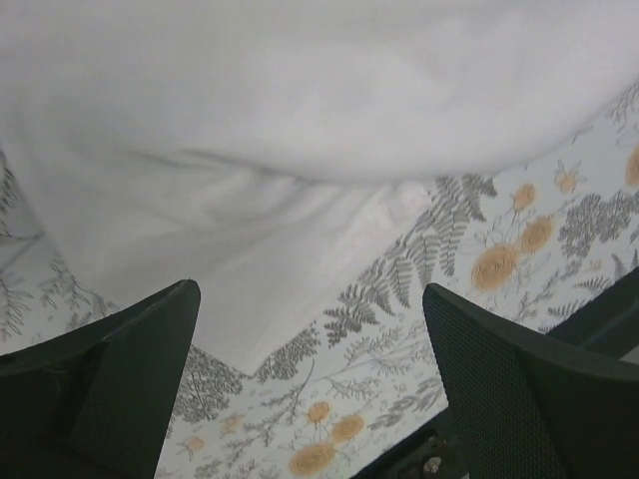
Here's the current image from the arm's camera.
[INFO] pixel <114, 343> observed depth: 8.8cm
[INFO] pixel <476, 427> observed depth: 10.0cm
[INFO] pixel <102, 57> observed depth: 16.4cm
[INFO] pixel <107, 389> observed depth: 8.5cm
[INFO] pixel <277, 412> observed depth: 28.9cm
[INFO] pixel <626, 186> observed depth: 30.4cm
